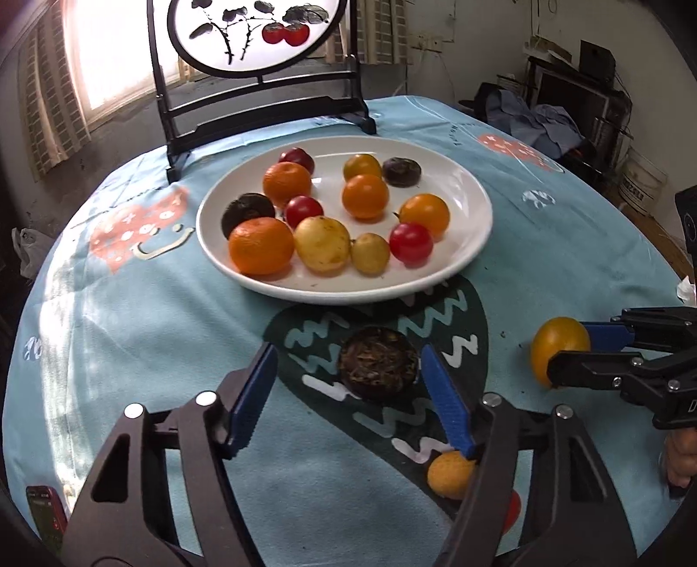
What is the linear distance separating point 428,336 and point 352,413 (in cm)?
6.8

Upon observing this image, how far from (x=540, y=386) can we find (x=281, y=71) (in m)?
1.150

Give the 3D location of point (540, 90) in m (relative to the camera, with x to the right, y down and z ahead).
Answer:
(1.050, -1.022, 0.903)

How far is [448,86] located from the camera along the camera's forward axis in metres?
1.016

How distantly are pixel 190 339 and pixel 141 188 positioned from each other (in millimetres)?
347

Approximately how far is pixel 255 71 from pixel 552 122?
1195 mm

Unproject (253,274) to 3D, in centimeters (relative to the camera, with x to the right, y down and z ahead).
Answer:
(-6.3, -0.1, 16.9)

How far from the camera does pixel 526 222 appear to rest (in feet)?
0.770

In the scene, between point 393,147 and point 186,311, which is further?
point 393,147

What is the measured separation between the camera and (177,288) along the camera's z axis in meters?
0.183

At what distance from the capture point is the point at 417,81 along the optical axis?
37.65 inches

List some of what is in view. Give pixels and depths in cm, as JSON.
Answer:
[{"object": "dark wrinkled fruit", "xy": [378, 368], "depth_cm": 12.6}]

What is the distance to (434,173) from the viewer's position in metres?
0.269

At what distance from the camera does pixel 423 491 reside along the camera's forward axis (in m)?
0.096

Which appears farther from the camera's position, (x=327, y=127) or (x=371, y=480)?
(x=327, y=127)

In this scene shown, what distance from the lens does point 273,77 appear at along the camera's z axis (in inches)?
31.28

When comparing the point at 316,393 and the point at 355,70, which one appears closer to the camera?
the point at 316,393

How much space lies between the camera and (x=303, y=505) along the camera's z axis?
93mm
